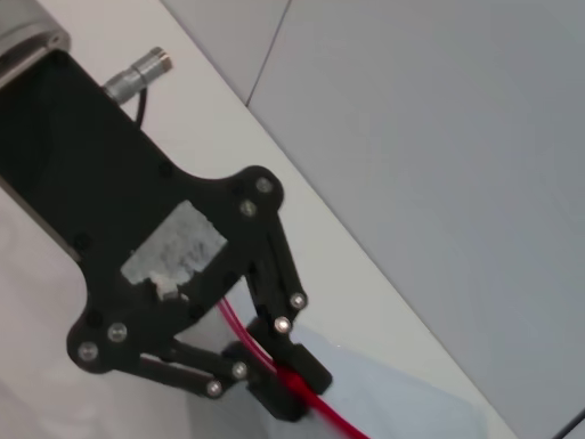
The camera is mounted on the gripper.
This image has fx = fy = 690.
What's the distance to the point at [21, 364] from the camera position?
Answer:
About 0.352 m.
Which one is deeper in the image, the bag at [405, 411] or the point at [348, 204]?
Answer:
It's the point at [348, 204].
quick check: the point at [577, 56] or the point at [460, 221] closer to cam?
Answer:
The point at [577, 56] is nearer.
